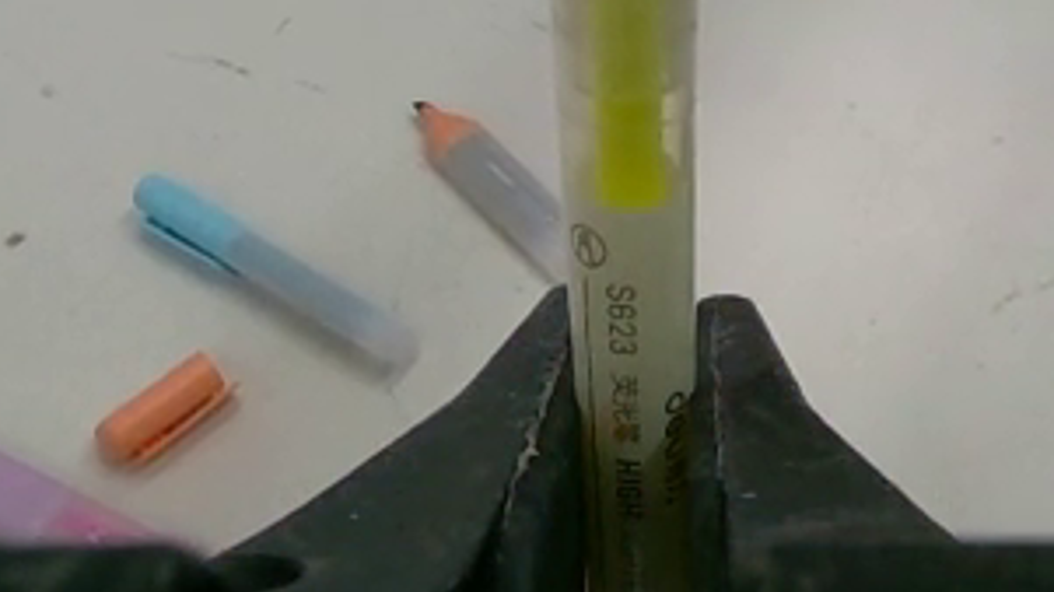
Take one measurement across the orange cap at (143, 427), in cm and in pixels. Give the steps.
True size ~ 4.4 cm
Edge pixels: (101, 460), (219, 372)
Size in pixels = sqrt((219 - 101)**2 + (460 - 372)**2) = 147 px
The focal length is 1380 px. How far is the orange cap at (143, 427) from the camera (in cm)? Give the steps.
Depth = focal length * true size / size in pixels = 1380 * 4.4 / 147 = 41.3 cm
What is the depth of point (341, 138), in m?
0.547
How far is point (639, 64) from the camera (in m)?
0.095
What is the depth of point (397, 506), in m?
0.087
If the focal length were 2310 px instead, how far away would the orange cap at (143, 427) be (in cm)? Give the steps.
Depth = focal length * true size / size in pixels = 2310 * 4.4 / 147 = 69.1 cm
